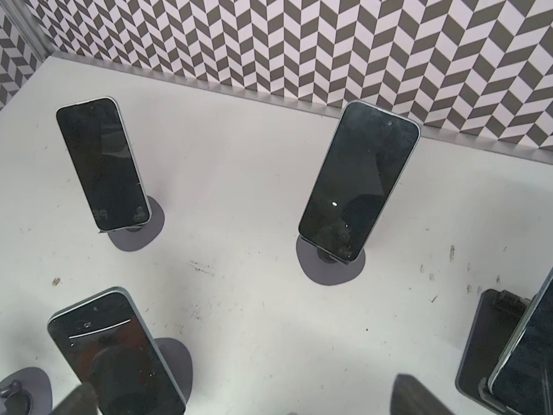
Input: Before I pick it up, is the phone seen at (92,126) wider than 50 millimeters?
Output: yes
